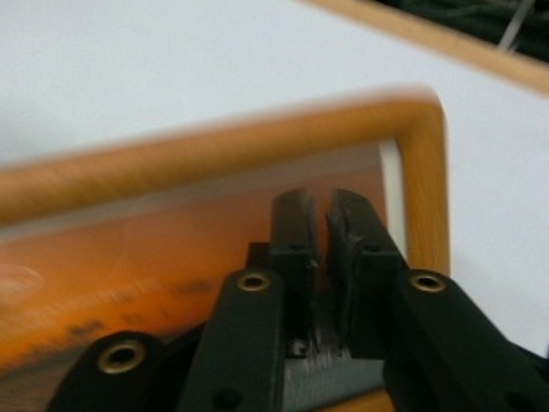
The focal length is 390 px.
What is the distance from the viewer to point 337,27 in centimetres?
37.0

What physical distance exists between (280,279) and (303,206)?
29 millimetres

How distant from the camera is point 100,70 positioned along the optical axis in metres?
0.311

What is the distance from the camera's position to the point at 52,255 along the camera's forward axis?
0.319 ft

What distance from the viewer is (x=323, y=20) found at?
0.380 meters

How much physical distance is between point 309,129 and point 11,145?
237 mm

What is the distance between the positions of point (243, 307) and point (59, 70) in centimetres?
32.1

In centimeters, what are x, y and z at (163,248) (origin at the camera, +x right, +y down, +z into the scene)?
(-3.0, 1.1, 10.4)

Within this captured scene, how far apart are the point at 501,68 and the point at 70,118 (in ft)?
1.249

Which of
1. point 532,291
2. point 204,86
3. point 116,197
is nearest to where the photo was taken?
point 116,197

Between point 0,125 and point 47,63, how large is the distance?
0.078 meters

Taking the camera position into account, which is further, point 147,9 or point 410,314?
point 147,9

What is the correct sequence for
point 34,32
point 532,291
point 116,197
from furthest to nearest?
point 34,32 → point 532,291 → point 116,197

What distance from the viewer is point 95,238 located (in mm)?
99

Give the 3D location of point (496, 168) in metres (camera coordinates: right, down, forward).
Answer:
(0.145, -0.024, 0.249)

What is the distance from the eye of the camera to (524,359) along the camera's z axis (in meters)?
0.053

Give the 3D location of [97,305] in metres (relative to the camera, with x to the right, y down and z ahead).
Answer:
(-0.048, 0.027, 0.104)

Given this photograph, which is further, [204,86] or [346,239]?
[204,86]

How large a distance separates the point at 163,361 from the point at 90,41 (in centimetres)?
35.5

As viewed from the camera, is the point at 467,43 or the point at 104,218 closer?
the point at 104,218

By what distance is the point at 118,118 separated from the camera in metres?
0.274

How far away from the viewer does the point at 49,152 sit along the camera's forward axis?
0.825ft

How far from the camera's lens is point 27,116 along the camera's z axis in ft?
0.898
